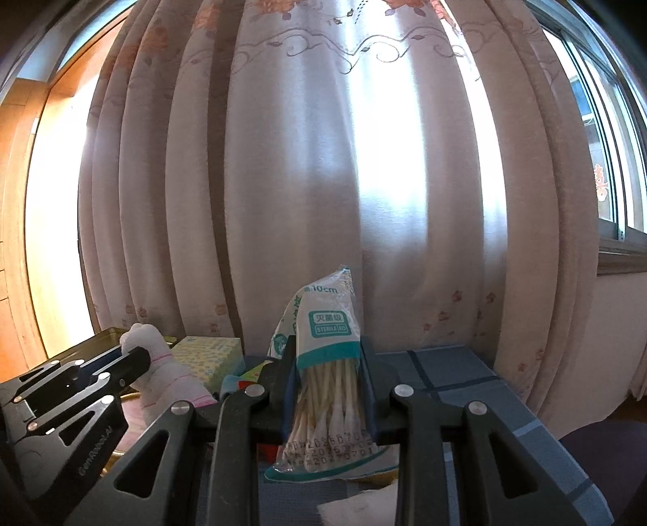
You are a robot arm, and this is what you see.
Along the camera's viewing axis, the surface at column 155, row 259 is thirty-four centimetres out.
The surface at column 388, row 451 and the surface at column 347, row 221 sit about twenty-eight centimetres from each other.
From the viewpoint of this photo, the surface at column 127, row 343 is thirteen centimetres away.
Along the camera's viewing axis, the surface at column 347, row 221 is thirty-two centimetres out.
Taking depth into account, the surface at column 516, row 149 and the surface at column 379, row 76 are twenty-two centimetres apart.
